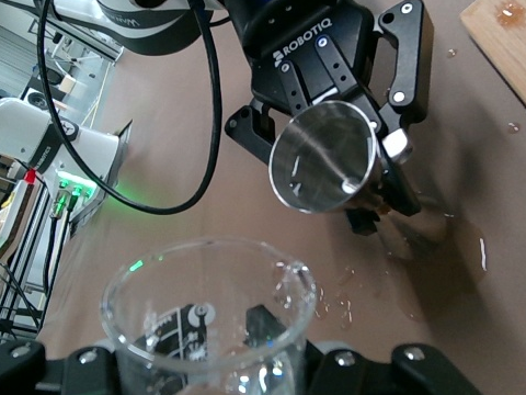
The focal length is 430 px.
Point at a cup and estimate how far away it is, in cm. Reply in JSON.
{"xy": [207, 316], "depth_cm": 13.7}
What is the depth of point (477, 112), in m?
0.271
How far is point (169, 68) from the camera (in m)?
0.883
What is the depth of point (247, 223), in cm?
42.2
